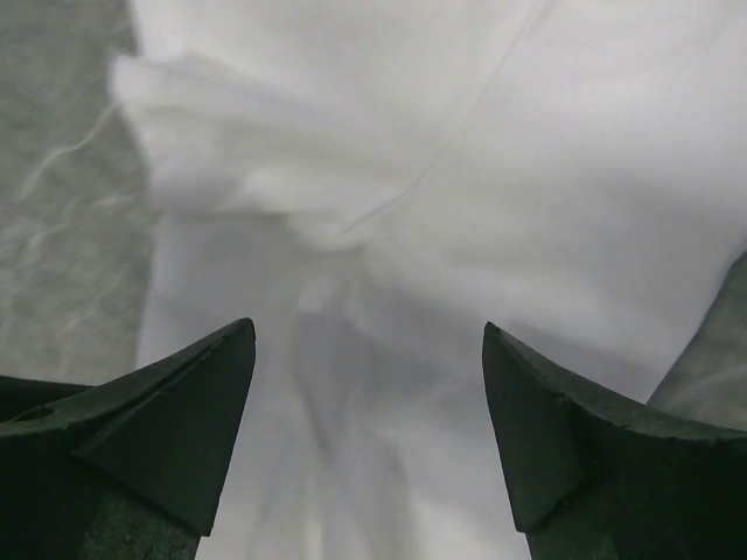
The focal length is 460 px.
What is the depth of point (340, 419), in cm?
19.9
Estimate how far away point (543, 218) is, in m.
0.154
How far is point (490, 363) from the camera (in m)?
0.136
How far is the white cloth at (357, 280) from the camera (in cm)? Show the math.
True span: about 22.8 cm
Endpoints: (152, 280), (720, 280)
Span in pixels = 720 - 152 = 568 px
Depth = focal length * true span / span in pixels = 460 * 22.8 / 568 = 18.5 cm
